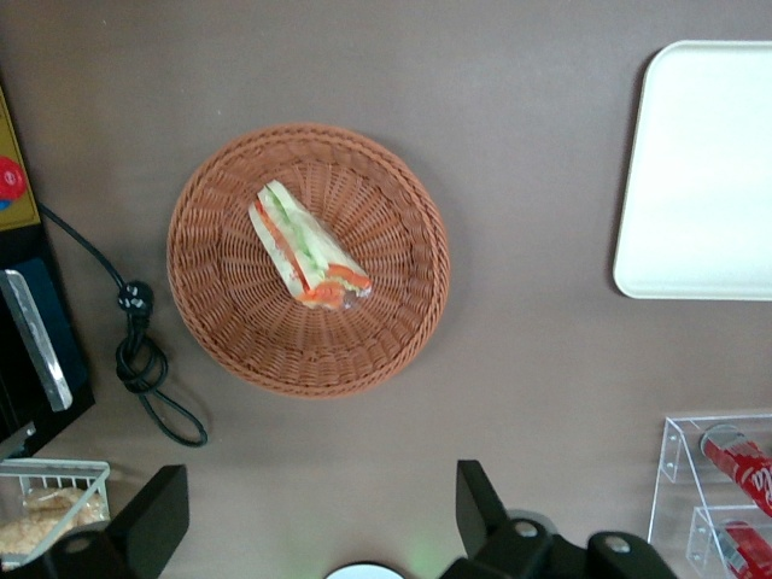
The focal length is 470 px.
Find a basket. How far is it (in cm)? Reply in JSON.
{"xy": [291, 349], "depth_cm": 54.2}
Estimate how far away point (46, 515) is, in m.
0.556
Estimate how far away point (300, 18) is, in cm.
47.5
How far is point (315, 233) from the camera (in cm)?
46.8
